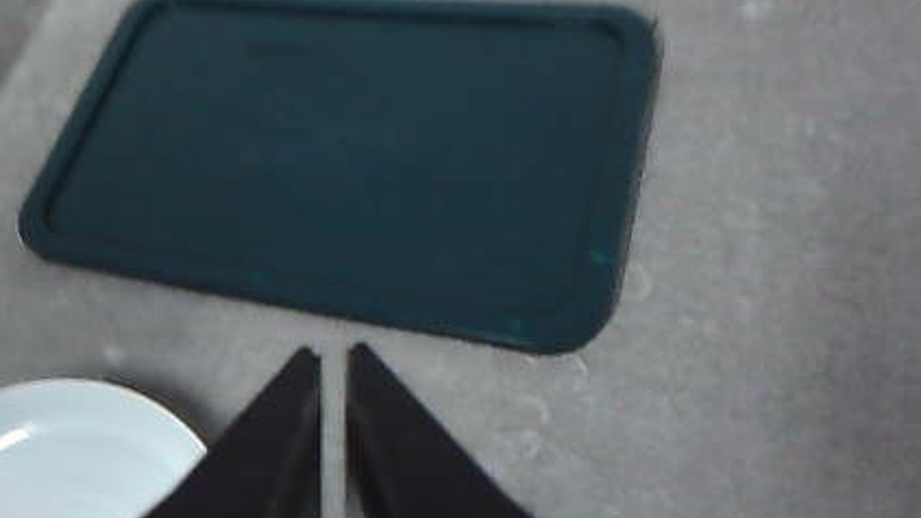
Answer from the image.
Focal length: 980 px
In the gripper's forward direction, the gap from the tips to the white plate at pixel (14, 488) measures 204mm.
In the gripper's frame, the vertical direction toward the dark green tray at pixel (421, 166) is down.
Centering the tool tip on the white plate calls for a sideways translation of 122mm to the left.
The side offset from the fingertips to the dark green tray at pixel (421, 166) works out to 39mm to the right.
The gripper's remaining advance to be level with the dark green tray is 281mm.
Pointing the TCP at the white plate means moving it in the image down.
